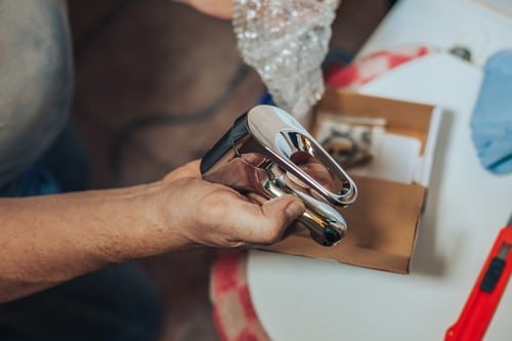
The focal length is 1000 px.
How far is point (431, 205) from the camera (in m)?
1.278
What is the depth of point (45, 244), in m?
1.123
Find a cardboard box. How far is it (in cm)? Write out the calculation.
Location: (376, 195)
Edges: (359, 264), (400, 102)
Size in pixels = sqrt((400 - 359)**2 + (264 - 102)**2) = 167 px
True size ~ 20.0 cm
Depth = focal length * true size / size in pixels = 1000 * 20.0 / 167 = 119.8 cm
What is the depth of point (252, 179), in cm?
105.9
